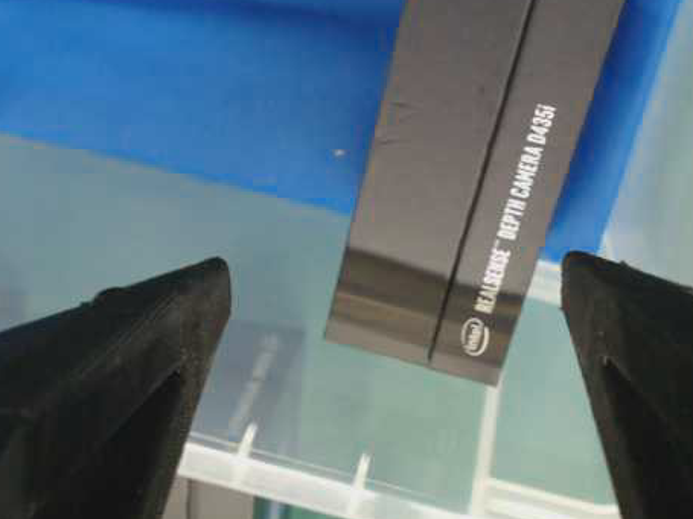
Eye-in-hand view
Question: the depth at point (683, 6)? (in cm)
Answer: 30.5 centimeters.

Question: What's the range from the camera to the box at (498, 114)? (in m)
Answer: 0.248 meters.

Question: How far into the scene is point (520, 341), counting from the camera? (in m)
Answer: 0.332 meters.

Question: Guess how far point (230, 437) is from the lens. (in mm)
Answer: 256 millimeters.

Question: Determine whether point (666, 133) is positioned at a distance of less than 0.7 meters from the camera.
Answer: Yes.

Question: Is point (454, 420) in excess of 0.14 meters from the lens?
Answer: Yes.

